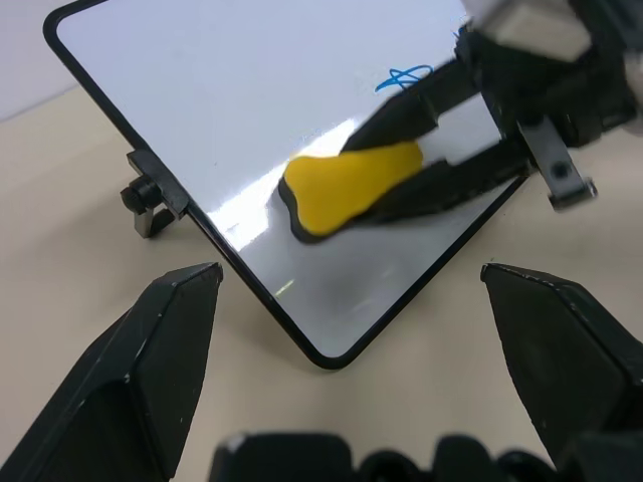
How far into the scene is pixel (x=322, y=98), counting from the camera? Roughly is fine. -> Looks like 0.20 metres.
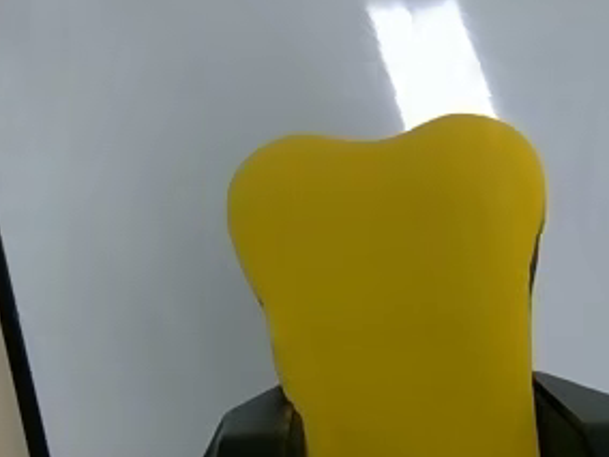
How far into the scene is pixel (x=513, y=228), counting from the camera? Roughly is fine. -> Looks like 0.09 metres.
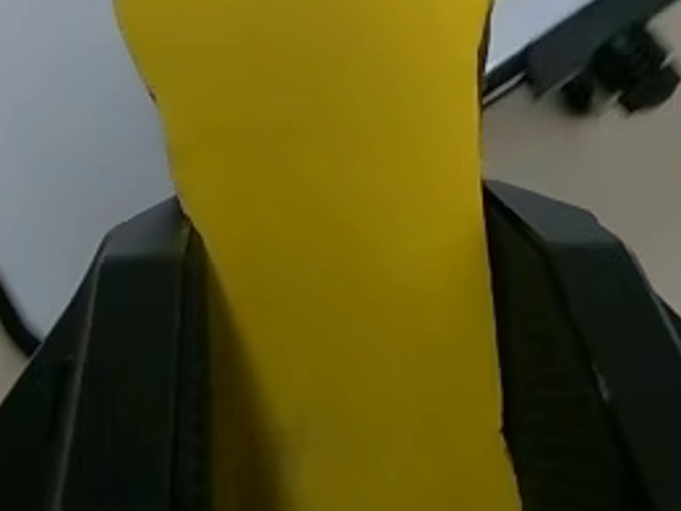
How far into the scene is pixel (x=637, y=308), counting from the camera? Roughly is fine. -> Looks like 0.08 metres.
